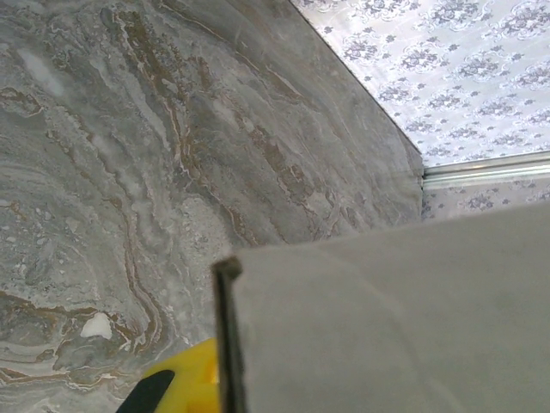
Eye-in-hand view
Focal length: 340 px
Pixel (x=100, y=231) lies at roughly 24.7 cm from the camera.
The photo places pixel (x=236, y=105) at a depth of 35.2 cm.
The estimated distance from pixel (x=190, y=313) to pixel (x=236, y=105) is 21.0 cm.
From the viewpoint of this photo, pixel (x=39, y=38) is 22.5 cm away.
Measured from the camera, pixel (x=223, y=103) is 34.0 cm away.
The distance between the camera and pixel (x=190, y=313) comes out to 29.7 cm.
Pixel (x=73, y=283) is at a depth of 23.1 cm.
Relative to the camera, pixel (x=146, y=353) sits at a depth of 26.6 cm.
